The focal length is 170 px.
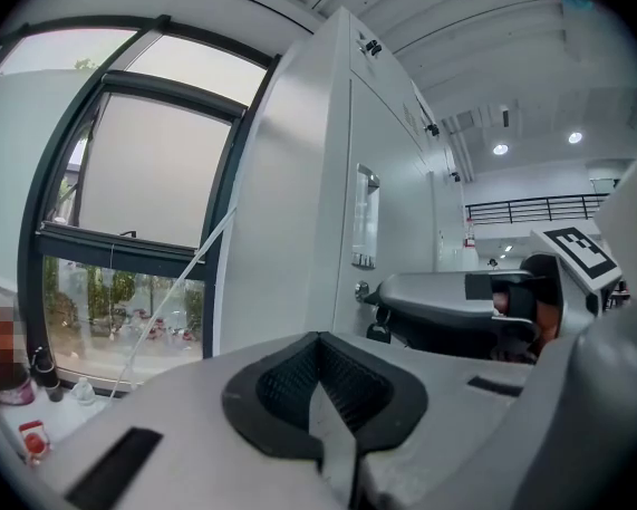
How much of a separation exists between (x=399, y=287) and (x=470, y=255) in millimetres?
947

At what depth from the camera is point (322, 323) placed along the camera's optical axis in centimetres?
13.1

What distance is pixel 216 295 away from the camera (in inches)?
25.18

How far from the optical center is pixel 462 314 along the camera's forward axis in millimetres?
77

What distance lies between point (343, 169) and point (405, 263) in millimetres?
159

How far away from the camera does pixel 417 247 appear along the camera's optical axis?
0.852ft

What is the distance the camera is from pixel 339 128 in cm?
14.7

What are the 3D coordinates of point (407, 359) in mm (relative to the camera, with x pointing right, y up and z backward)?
(44, -51, -69)

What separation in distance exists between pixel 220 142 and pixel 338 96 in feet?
2.890

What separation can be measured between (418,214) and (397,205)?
8.7 cm

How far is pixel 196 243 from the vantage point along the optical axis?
66.4 cm

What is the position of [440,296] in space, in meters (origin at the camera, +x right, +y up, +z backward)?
(0.075, -0.026, -0.090)

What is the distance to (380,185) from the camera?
7.45 inches

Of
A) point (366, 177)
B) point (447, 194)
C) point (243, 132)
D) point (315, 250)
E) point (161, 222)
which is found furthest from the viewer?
point (243, 132)

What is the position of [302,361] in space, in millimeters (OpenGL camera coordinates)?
(-8, -59, -85)

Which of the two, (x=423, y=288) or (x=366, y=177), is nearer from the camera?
(x=423, y=288)

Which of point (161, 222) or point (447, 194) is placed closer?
point (447, 194)

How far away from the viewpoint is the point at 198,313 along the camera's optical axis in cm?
74.6

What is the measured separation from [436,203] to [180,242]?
3.135ft

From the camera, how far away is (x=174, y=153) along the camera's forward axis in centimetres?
58.8

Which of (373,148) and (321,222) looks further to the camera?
(373,148)

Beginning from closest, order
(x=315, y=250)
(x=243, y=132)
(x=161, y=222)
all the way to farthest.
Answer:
(x=315, y=250), (x=161, y=222), (x=243, y=132)
